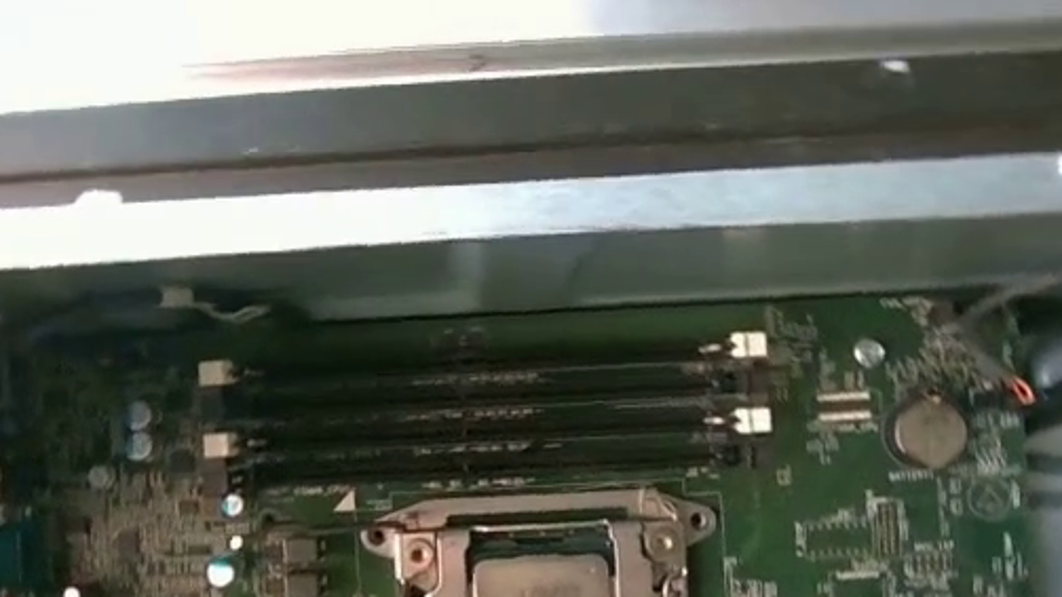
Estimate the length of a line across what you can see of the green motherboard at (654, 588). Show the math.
Actual size ≈ 27.8 cm
Endpoints: (83, 588), (1029, 588)
Size in the image = 1029 − 83 = 946 px
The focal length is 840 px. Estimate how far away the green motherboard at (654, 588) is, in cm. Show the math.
Distance = focal length × actual size ÷ size in the image = 840 × 27.8 ÷ 946 = 24.7 cm
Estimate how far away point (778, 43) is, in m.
0.270
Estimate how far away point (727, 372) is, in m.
0.235
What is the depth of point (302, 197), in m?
0.098
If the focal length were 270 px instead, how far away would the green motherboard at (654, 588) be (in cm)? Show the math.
Distance = focal length × actual size ÷ size in the image = 270 × 27.8 ÷ 946 = 7.9 cm
